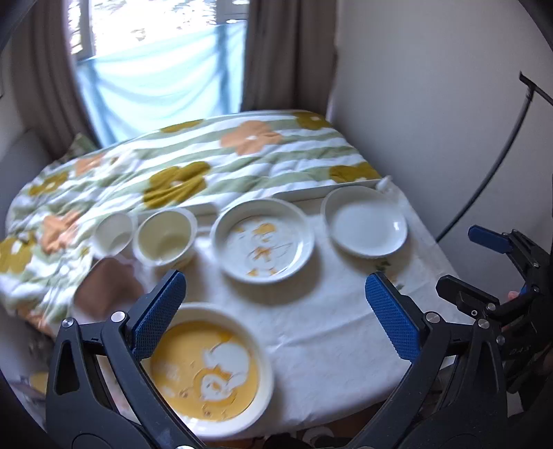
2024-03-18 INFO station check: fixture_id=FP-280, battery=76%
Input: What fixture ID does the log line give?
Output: FP-280
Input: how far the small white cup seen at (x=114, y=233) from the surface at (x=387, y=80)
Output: 1096 millimeters
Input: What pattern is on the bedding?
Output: Flowers and stripes
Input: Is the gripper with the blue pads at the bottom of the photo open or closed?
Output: Open
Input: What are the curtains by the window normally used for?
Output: They are used to block light and give privacy.
